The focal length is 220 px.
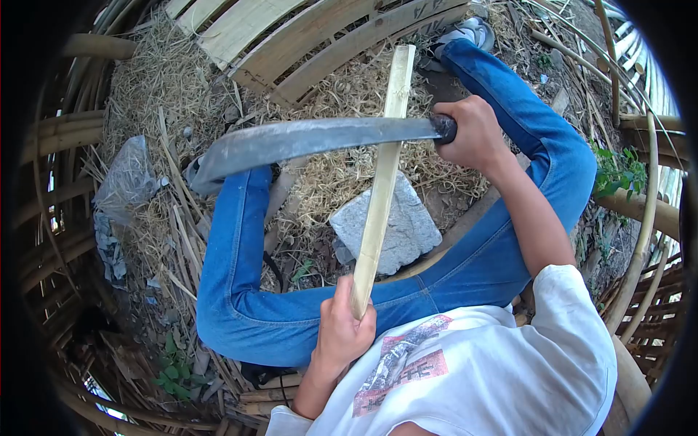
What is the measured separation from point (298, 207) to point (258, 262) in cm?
17.8

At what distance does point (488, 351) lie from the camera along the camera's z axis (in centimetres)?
17.9

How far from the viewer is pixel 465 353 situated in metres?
0.20

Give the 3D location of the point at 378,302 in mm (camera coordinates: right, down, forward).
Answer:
(41, 139, 382)

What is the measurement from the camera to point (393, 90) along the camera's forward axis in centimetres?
23.1

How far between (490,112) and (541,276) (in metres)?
0.23

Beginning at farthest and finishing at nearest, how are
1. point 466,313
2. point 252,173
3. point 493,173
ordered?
point 252,173
point 466,313
point 493,173

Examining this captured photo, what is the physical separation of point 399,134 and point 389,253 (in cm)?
32.7

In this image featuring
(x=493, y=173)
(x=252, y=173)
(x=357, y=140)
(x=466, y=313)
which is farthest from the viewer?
(x=252, y=173)

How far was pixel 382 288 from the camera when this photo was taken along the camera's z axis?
41.8 centimetres

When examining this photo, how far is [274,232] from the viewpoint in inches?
22.36

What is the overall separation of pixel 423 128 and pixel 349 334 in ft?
0.86

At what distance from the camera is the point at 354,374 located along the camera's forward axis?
27.8 cm

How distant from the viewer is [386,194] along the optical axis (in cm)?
24.9

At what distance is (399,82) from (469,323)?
0.37m

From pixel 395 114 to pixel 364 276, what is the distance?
0.20 m

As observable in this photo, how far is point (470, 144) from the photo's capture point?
0.23m

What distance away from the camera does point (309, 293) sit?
389 millimetres

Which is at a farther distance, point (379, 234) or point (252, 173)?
point (252, 173)

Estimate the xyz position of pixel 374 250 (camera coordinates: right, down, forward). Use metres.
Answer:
(0.023, 0.029, 0.263)

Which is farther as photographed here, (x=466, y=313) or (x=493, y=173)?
(x=466, y=313)

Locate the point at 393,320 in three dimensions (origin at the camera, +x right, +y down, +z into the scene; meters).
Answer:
(0.069, 0.172, 0.373)

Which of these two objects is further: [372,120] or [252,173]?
[252,173]
